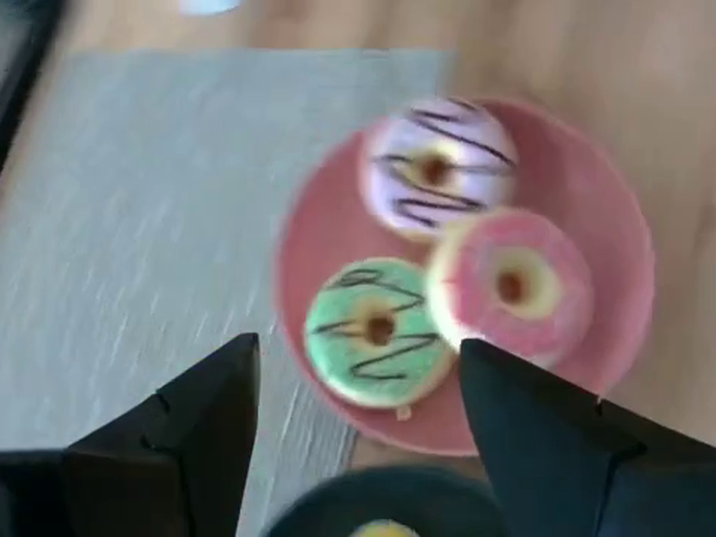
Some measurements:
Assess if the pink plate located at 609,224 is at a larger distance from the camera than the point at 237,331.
no
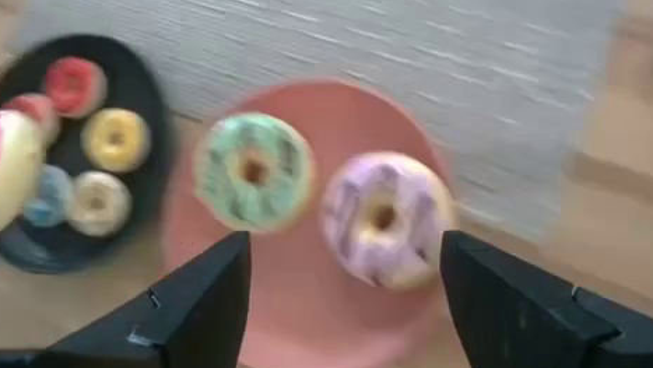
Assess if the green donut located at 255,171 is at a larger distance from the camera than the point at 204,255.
yes
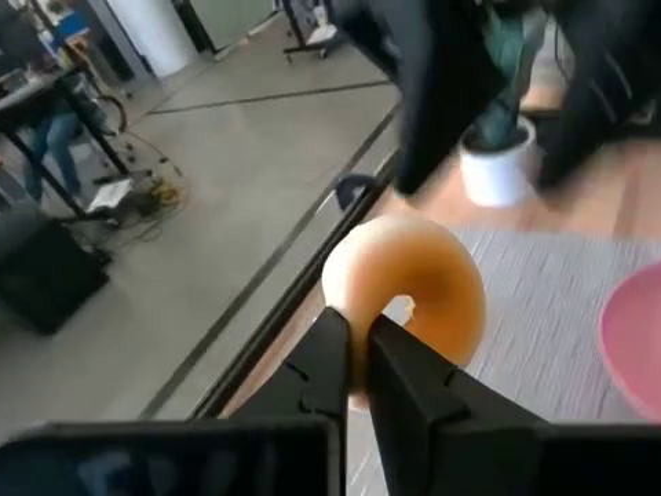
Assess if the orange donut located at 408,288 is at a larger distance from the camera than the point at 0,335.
no
